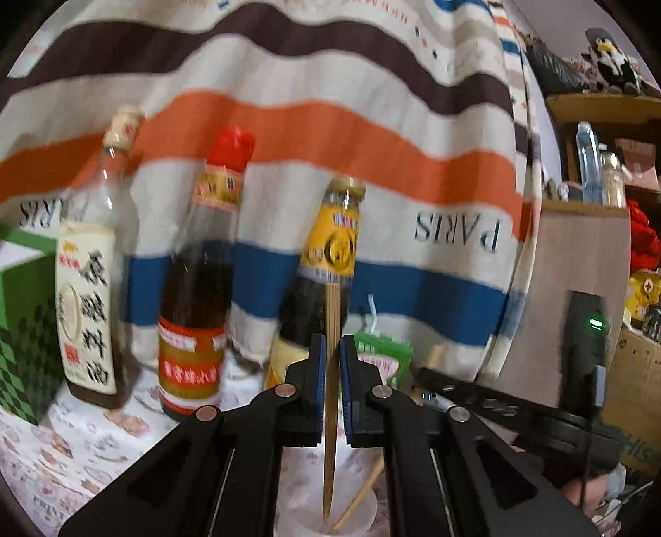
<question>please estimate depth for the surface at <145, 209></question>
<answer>16.2 centimeters, roughly.</answer>
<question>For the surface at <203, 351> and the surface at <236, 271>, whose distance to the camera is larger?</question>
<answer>That's the surface at <236, 271>.</answer>
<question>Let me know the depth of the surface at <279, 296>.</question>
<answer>I'd estimate 22.3 centimeters.</answer>
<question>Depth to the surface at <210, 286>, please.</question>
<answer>Roughly 18.0 centimeters.</answer>
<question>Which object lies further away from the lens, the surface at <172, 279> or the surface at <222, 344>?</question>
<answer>Probably the surface at <222, 344>.</answer>
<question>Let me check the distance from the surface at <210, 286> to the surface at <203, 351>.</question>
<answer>Roughly 5.2 centimeters in a straight line.</answer>
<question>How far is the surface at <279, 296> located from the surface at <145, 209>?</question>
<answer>roughly 14.2 centimeters</answer>
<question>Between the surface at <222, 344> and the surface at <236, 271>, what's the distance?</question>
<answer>roughly 7.4 centimeters</answer>
